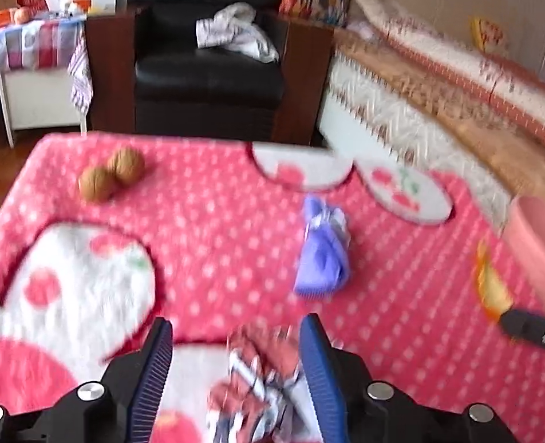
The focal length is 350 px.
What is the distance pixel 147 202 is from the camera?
0.955 feet

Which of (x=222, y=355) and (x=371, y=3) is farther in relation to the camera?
(x=371, y=3)

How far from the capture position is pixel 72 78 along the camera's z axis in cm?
105.7

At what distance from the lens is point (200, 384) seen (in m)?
0.179

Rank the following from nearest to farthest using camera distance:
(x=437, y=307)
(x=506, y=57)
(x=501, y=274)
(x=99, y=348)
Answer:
(x=99, y=348)
(x=437, y=307)
(x=501, y=274)
(x=506, y=57)

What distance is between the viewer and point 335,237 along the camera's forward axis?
25.5cm

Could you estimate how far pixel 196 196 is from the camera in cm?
30.9

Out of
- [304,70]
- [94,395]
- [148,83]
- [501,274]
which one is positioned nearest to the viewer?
[94,395]

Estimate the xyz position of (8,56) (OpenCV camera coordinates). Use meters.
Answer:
(-0.957, -0.633, 0.929)

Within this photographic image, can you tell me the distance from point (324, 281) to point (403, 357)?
0.078 meters

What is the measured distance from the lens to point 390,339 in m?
0.229

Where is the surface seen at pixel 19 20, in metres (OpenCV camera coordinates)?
(-0.975, -0.828, 0.963)

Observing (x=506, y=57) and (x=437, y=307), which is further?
(x=506, y=57)

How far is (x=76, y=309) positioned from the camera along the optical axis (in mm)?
196

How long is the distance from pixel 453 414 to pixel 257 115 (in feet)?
4.370

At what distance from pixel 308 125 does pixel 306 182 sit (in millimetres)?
1112

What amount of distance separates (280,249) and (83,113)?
3.847 ft

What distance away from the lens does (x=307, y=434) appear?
0.510 ft

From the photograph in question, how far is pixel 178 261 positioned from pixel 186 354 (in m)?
0.077

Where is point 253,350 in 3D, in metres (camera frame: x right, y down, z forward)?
(-0.009, 0.067, 0.174)

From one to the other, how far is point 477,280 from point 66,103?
4.632ft

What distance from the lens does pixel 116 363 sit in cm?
8.1

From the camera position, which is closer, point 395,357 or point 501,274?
point 395,357
